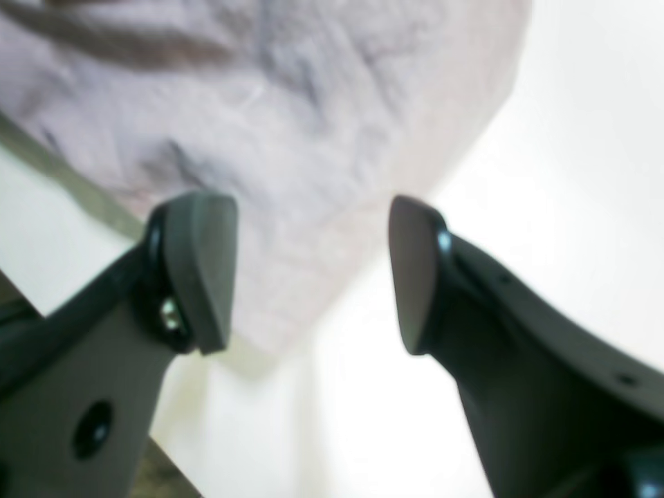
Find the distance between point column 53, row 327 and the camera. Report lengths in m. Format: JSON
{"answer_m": 0.06}
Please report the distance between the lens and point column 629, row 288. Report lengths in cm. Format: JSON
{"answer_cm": 23}
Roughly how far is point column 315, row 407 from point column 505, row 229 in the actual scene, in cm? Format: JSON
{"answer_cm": 14}
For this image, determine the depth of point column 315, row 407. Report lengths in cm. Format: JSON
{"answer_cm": 20}
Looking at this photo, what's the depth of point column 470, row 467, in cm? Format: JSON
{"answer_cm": 23}
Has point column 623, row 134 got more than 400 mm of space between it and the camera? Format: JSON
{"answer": false}
